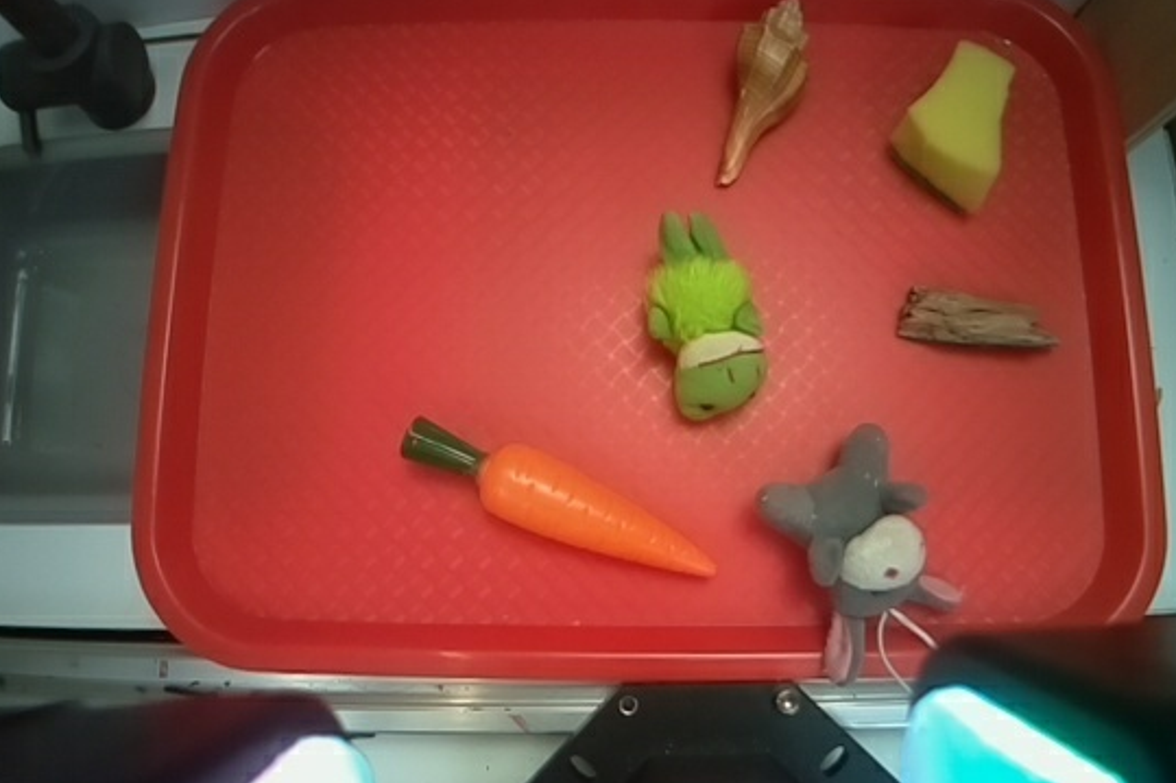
Question: The yellow sponge, length end to end? Roughly is fine. Write numbers in words.
Answer: Six centimetres

Question: How far away does the wood chip sit from the point where this was shot? Roughly is fine. Write numbers in words.
Answer: Twenty-nine centimetres

Question: Judging by the image, how wide do you think the yellow sponge is? Roughly is fine. Write numbers in words.
Answer: Four centimetres

Question: What's the distance to the grey mouse toy @ x=852, y=528 from the camera position? Roughly is fine. Write numbers in words.
Answer: Twenty-six centimetres

Question: Report the depth value at the green frog toy @ x=705, y=315. Roughly is fine. Write numbers in words.
Answer: Twenty-seven centimetres

